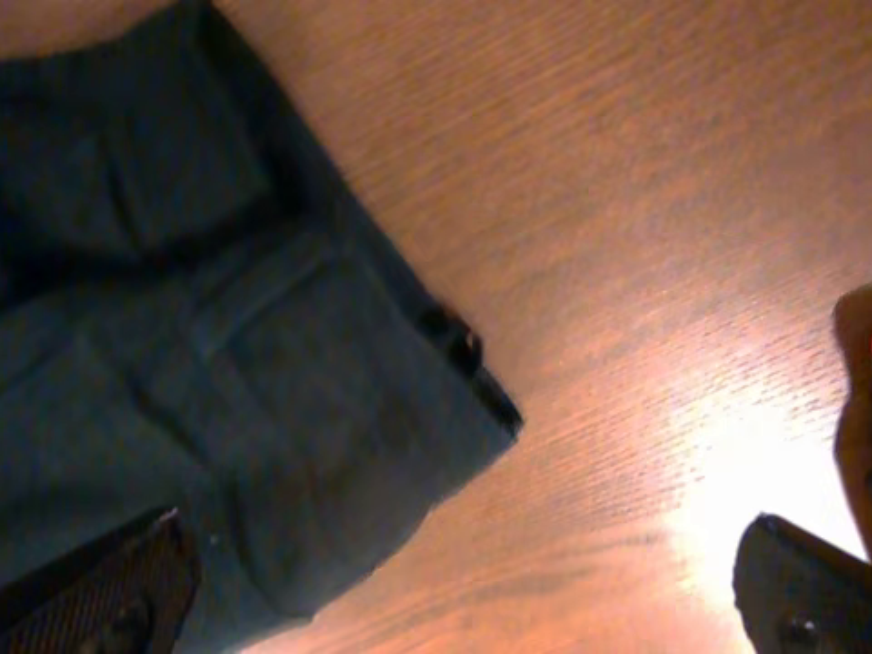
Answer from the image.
How far left/right must the TCP travel to sit in line with the dark garment near column 178, row 346? Report lengths in centimetres. Roughly is fine. Format: JSON Count right as positive. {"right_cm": -12}
If I'm looking through this camera, how far away is the dark garment near column 178, row 346? Report lengths in centimetres. Roughly is fine. Format: JSON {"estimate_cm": 24}
